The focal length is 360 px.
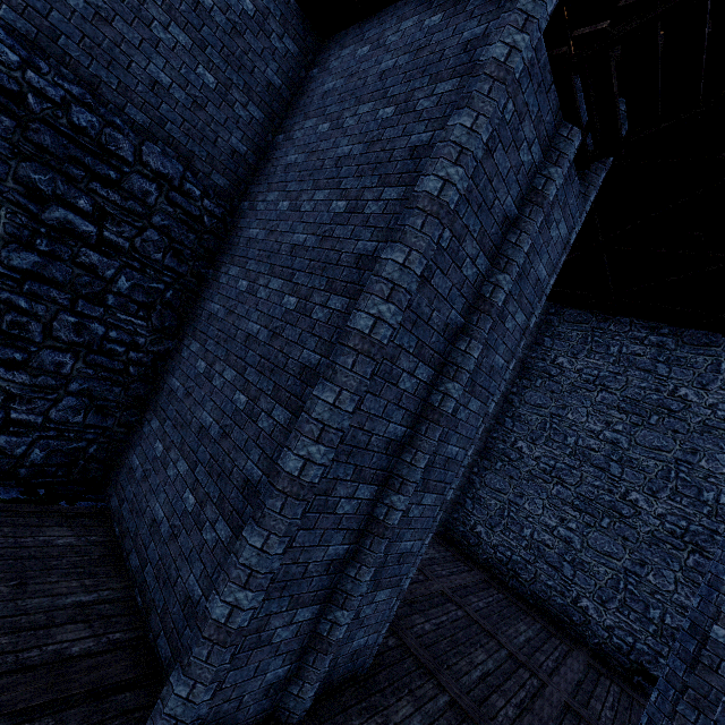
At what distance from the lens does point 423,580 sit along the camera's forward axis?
9.38m

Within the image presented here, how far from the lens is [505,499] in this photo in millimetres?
12898

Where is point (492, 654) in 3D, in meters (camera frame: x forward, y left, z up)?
(7.66, -2.74, -6.16)

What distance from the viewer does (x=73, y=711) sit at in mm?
3395

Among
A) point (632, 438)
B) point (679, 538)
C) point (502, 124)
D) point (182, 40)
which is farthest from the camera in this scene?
point (632, 438)

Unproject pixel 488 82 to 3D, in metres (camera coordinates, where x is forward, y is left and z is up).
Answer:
(3.56, -1.24, 2.76)

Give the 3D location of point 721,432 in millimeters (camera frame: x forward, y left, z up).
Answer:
(10125, -10014, -1946)

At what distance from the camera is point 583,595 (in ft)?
35.3

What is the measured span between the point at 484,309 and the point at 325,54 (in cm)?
643

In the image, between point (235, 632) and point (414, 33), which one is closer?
point (235, 632)

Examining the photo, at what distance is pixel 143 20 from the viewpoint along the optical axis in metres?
5.59

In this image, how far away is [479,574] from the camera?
37.9ft

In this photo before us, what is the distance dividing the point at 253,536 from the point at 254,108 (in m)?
7.53

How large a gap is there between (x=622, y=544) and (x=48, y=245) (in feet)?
49.3

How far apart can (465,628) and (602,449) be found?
720 cm

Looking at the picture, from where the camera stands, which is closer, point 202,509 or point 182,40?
point 202,509

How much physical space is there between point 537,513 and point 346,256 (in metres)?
11.6

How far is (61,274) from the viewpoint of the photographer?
547 centimetres

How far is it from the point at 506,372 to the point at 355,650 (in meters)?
4.59

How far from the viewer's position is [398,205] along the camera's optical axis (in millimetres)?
4273

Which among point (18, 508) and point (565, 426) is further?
point (565, 426)

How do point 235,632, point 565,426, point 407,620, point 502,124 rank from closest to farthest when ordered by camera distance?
1. point 235,632
2. point 502,124
3. point 407,620
4. point 565,426

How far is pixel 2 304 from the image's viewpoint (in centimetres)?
512
